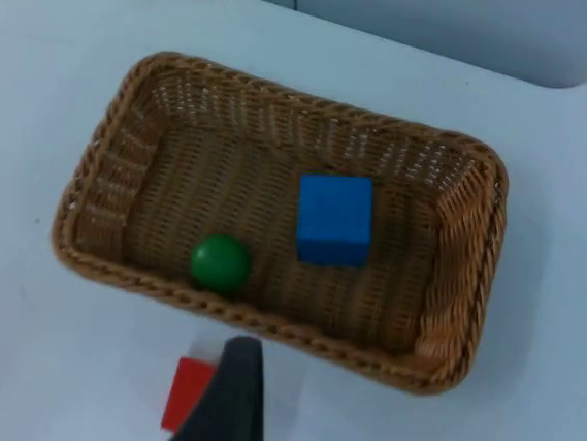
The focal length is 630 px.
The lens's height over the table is 0.470 meters.
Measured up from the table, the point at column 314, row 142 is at 0.031 meters.
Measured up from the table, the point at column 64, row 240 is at 0.066 meters.
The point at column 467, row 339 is 0.065 meters above the table.
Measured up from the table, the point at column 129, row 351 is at 0.000 meters.
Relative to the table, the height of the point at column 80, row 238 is 0.057 meters.
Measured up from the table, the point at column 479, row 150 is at 0.057 meters.
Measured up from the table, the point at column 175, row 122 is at 0.015 meters.
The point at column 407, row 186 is 0.016 meters above the table.
